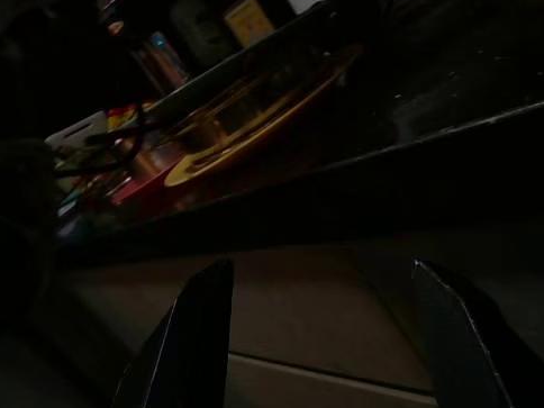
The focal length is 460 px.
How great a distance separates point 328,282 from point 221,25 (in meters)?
0.652

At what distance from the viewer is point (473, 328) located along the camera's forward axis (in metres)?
0.078

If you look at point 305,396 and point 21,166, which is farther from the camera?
point 305,396

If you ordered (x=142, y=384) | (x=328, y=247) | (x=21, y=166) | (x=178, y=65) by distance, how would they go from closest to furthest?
1. (x=142, y=384)
2. (x=21, y=166)
3. (x=328, y=247)
4. (x=178, y=65)

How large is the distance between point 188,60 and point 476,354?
82.9 cm

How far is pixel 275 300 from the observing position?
1.441 ft

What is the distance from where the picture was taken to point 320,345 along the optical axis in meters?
0.449

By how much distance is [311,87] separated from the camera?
364 mm

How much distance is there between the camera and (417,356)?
36.1 cm

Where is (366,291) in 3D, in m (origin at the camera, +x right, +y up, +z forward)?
(0.072, -0.066, 0.345)

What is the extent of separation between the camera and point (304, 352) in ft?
1.580

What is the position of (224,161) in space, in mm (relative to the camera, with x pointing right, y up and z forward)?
(-40, 37, 382)

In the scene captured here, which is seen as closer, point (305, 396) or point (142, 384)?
point (142, 384)

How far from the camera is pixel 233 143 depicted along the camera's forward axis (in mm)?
381

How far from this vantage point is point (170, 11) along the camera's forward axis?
0.815 m

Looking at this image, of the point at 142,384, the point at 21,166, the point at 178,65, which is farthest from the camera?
the point at 178,65

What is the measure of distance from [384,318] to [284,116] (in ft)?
0.582

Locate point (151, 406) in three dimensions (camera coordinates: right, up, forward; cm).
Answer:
(-1.8, -2.9, 6.6)

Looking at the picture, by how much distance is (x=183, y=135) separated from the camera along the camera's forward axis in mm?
395

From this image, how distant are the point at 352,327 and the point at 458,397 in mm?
321

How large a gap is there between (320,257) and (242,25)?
642mm

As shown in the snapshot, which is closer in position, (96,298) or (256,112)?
(256,112)

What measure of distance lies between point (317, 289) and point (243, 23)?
2.089 ft
